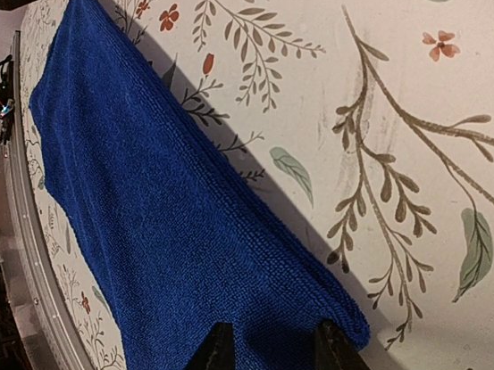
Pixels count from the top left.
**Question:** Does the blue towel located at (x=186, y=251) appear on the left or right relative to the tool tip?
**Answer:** left

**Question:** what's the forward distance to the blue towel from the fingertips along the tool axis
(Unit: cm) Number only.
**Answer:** 3

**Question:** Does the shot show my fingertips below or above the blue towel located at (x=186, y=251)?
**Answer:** below

